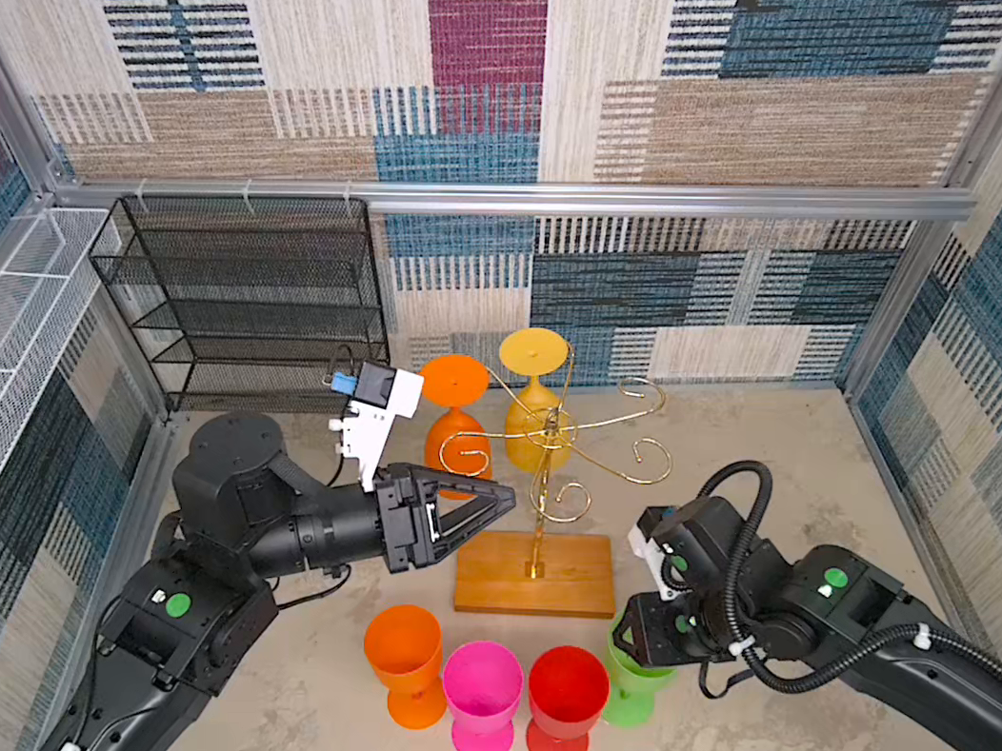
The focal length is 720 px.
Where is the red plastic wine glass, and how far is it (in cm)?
(569, 685), 78.0 cm
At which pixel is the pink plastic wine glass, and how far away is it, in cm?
(484, 681), 81.6 cm
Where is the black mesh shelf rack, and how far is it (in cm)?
(200, 279), 107.7 cm
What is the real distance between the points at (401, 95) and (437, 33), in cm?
8.6
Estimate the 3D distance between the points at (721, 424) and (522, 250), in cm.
43.9
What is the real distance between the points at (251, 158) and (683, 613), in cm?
77.4
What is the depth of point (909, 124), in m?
0.93
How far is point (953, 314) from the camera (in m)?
1.01
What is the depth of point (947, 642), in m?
0.47
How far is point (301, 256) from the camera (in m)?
1.07
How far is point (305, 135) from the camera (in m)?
0.92
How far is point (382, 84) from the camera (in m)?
0.87
